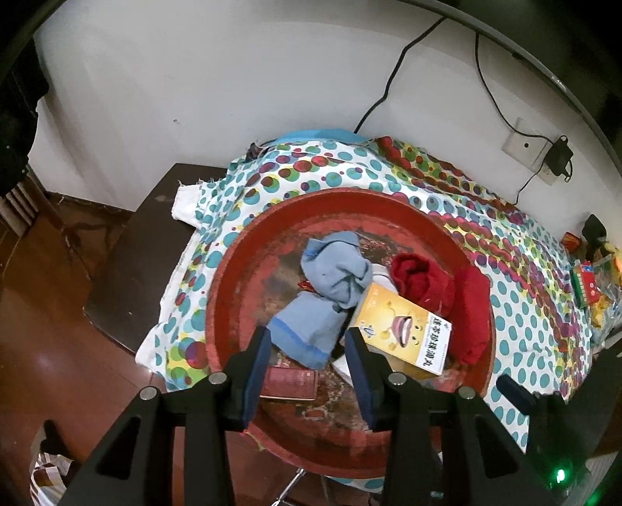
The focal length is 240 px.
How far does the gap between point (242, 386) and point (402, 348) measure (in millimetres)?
133

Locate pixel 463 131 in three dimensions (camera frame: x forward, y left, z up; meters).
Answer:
(0.320, -0.294, 0.258)

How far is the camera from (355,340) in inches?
4.13

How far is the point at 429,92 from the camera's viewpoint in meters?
0.286

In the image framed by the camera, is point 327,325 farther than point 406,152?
No

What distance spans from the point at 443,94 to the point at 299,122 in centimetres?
28.7

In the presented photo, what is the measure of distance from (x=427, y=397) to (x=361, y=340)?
0.042m

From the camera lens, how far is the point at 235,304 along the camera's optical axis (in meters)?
0.250

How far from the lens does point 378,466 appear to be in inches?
5.92

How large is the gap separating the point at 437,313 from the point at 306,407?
0.545ft

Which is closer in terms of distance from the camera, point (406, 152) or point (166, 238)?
point (406, 152)

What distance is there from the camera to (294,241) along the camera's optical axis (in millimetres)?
295

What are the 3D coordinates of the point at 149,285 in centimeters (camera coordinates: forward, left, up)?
(40.1, 31.5, -3.3)

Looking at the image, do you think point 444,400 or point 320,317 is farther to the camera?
point 320,317

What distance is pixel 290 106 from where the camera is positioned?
0.391 meters

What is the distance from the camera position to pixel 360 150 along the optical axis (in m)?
0.365

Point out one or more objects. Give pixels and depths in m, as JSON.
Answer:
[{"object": "yellow box", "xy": [404, 334], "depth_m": 0.170}]

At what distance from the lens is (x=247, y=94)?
0.382m
